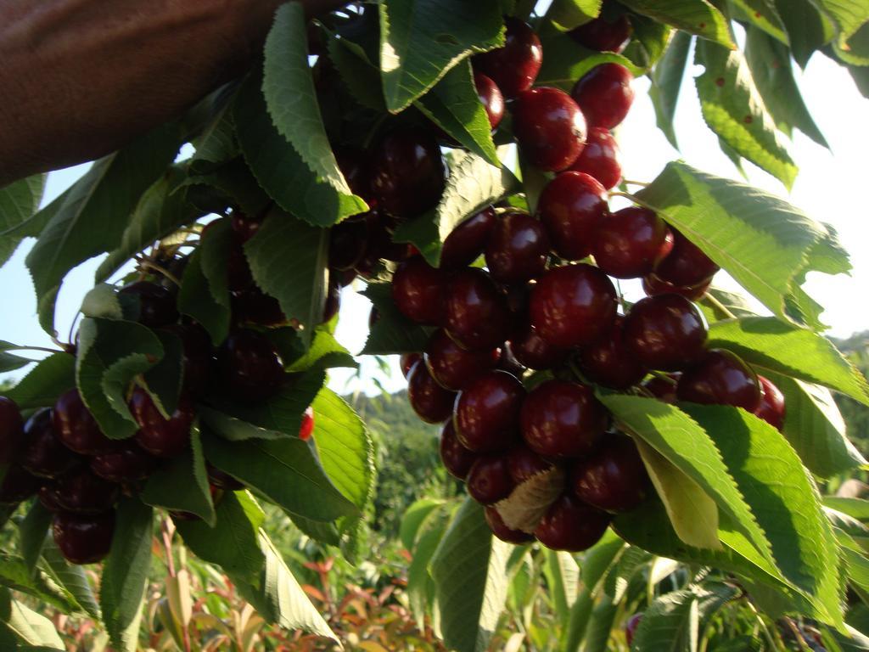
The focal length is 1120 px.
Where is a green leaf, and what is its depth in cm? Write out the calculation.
Pixel: (744, 232)
Endpoints: (657, 178), (846, 270)
Size in the image = sqrt((846 - 657)^2 + (270 - 178)^2) = 210 px
Real size: about 5.8 cm
Depth = focal length * real size / size in the image = 1120 * 5.8 / 210 = 30.9 cm
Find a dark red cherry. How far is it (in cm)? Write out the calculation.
Pixel: (572, 212)
Endpoints: (568, 259), (575, 172)
Size in the image = sqrt((575 - 568)^2 + (259 - 172)^2) = 87 px
Real size: about 2.5 cm
Depth = focal length * real size / size in the image = 1120 * 2.5 / 87 = 32.2 cm
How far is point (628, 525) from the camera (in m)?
0.336
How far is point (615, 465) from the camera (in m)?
0.322
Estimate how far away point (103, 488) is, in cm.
36.7
